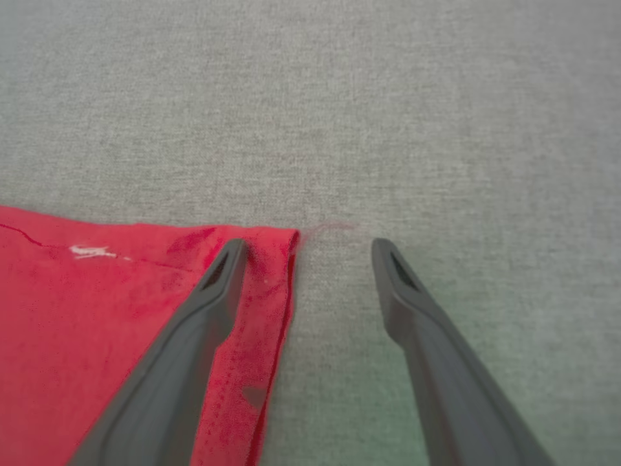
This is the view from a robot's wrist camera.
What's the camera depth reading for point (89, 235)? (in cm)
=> 12.5
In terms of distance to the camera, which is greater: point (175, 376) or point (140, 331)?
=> point (140, 331)
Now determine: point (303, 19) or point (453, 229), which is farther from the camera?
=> point (303, 19)
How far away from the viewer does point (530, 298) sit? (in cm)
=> 10.9
